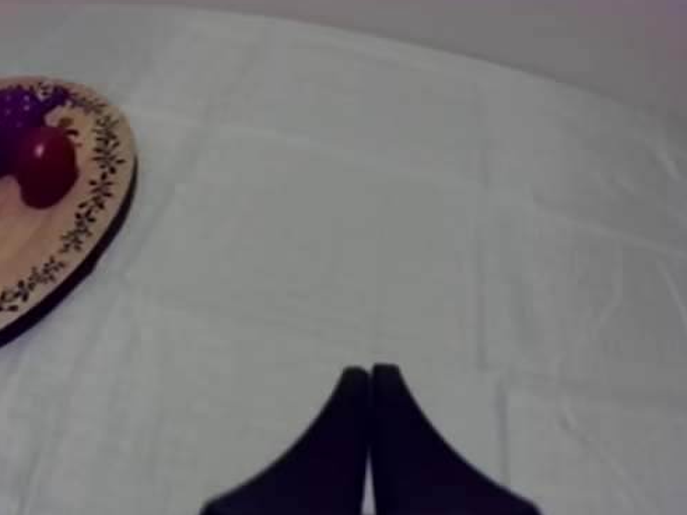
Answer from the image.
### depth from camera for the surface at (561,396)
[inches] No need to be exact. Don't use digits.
twelve inches

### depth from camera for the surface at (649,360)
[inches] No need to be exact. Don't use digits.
fourteen inches

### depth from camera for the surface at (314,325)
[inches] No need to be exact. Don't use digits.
twelve inches

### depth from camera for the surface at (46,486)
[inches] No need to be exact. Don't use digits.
nine inches

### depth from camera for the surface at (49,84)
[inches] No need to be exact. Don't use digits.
sixteen inches

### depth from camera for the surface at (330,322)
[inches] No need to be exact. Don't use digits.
thirteen inches

